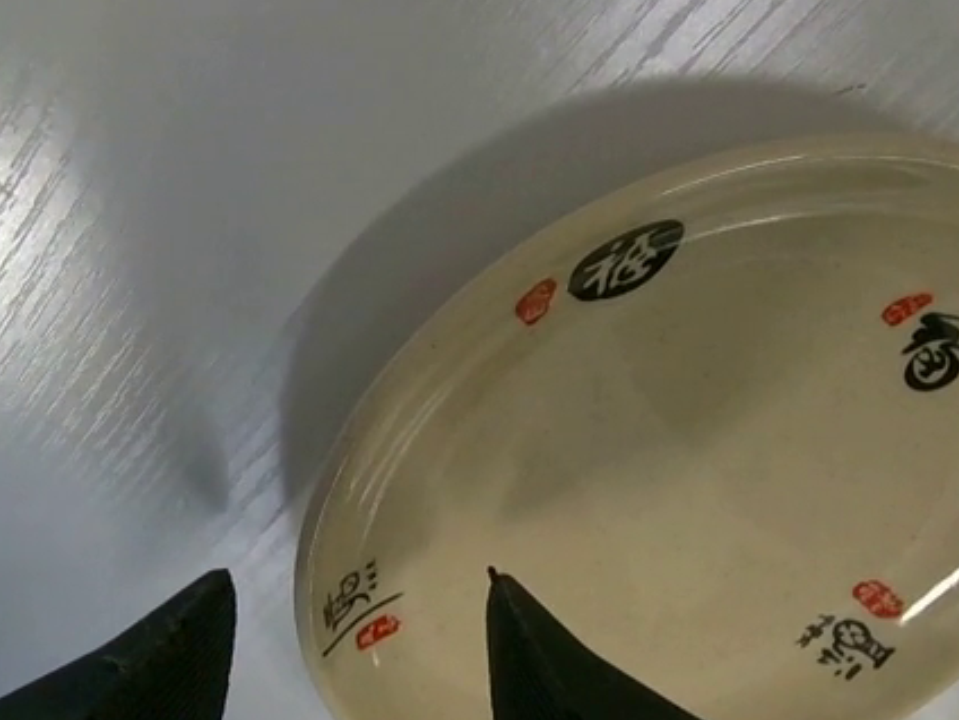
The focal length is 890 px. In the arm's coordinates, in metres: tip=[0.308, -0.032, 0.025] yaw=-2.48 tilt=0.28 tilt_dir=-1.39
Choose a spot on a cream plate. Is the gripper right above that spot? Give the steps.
Cream plate: pixel (763, 417)
Spot straight below the gripper: (355, 572)
Gap right in the image ≈ 0.074 m
Gap up in the image ≈ 0.020 m
Image right, in the arm's axes = (cos(yaw), sin(yaw)) = (cos(-2.48), sin(-2.48)) = (-0.789, -0.614)
Image up, in the arm's axes = (-sin(yaw), cos(yaw)) = (0.614, -0.789)
Move = gap right · image right + gap up · image up = 0.074 · (-0.789, -0.614) + 0.020 · (0.614, -0.789) = (-0.046, -0.061) m
New position = tip + move = (0.308, -0.032) + (-0.046, -0.061) = (0.262, -0.093) m
Distance to move = √((-0.046)² + (-0.061)²) = 0.076 m
Lined up (within 0.02 m)? 0.076 ≥ 0.02, so no
